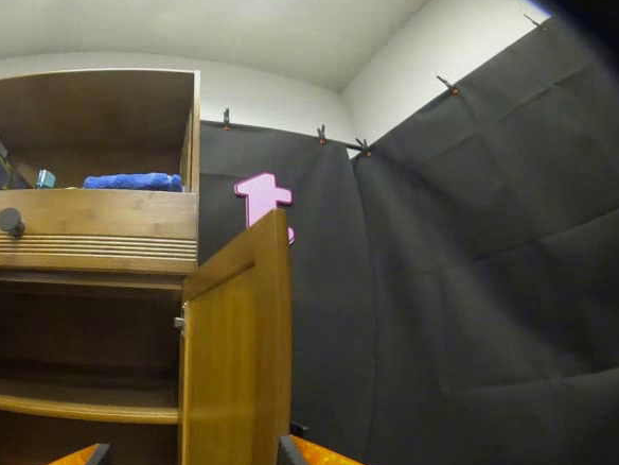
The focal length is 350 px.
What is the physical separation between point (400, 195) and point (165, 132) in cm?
84.3

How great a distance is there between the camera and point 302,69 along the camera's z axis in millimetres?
2459

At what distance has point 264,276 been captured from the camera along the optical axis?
0.255 metres

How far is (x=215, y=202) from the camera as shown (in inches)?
42.31

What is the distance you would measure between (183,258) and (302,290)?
645mm

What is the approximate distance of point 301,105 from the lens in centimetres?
237.8

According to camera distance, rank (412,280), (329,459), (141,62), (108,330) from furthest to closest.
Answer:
(141,62) > (412,280) > (108,330) > (329,459)

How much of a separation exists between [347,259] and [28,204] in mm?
995

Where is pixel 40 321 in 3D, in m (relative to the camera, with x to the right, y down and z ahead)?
(-0.669, 0.236, 0.630)

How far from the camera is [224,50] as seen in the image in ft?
7.099

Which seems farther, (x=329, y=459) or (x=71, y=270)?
(x=71, y=270)

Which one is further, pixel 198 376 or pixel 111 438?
pixel 111 438

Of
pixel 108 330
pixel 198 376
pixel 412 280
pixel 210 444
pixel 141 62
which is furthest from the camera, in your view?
pixel 141 62

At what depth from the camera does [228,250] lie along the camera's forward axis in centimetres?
33.2

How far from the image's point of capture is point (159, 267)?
45.4 cm

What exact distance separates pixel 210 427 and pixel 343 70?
2.818m

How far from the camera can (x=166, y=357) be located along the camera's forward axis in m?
0.744

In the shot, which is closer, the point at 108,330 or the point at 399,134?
the point at 108,330

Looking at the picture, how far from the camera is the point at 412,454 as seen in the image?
0.802m

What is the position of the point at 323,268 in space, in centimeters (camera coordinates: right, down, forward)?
(4.9, 13.2, 114.8)

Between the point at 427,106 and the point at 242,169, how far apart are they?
2.539 feet

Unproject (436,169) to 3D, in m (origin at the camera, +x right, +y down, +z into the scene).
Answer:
(0.457, -0.260, 1.124)

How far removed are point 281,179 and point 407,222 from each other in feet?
1.580
